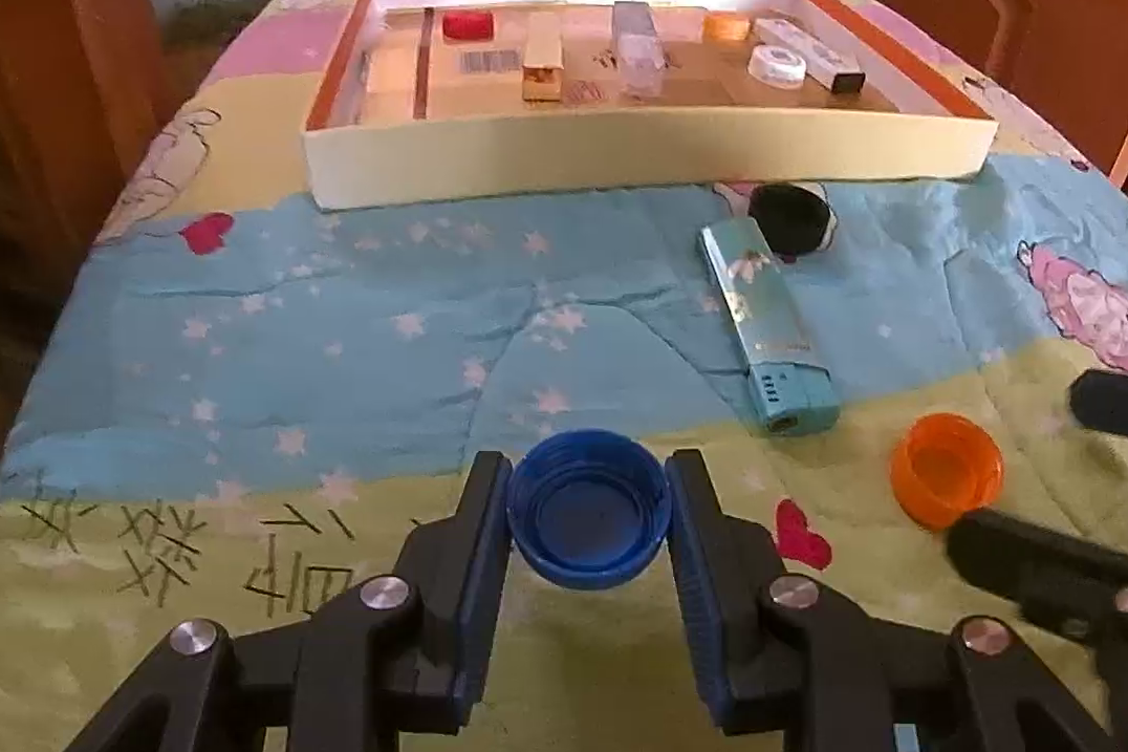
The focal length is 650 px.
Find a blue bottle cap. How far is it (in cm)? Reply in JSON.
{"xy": [590, 510], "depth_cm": 10.9}
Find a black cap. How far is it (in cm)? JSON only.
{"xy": [793, 218], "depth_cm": 22.4}
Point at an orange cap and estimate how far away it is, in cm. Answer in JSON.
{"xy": [950, 473], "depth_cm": 14.7}
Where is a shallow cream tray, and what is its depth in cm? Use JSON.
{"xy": [651, 174], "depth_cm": 23.8}
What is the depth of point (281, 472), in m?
0.142
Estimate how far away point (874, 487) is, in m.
0.151
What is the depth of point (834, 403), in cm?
15.9
